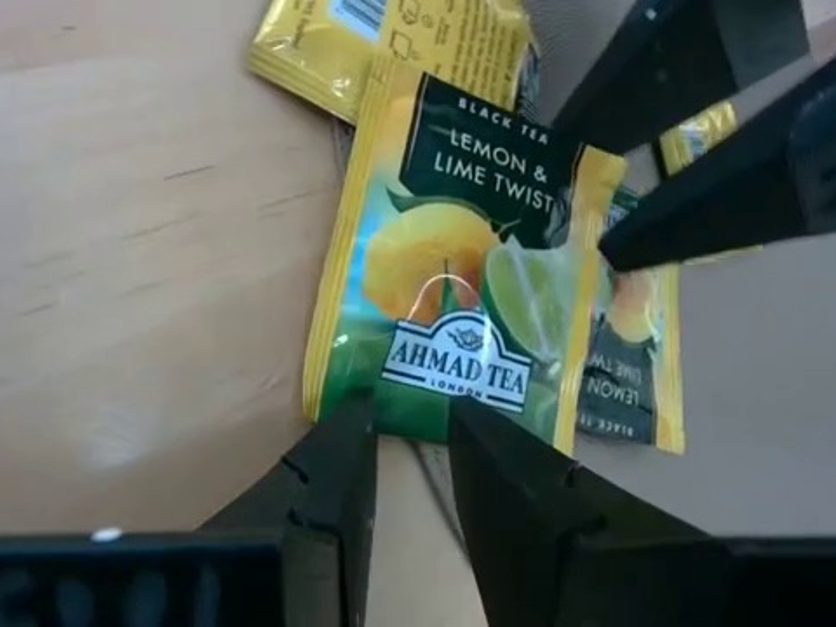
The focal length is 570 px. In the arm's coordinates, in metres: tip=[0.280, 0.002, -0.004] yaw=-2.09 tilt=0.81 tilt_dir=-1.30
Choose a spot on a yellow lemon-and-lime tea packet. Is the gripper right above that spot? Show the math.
Yellow lemon-and-lime tea packet: at (455, 286)
Where the gripper would land: (415, 417)
Offset right in the picture ≈ 0.000 m
Offset up in the picture ≈ 0.023 m
Picture right, in the arm's axes = (cos(yaw), sin(yaw)) = (cos(-2.09), sin(-2.09)) = (-0.496, -0.868)
Picture up, in the arm's axes = (-sin(yaw), cos(yaw)) = (0.868, -0.496)
Move = offset right × picture right + offset up × picture up = 0.000 × (-0.496, -0.868) + 0.023 × (0.868, -0.496) = (0.020, -0.011) m
Target = tip + move = (0.280, 0.002) + (0.020, -0.011) = (0.300, -0.009) m
Distance to move = √(0.020² + (-0.011)²) = 0.023 m
Lined up (within 0.02 m)? 0.023 ≥ 0.02, so no
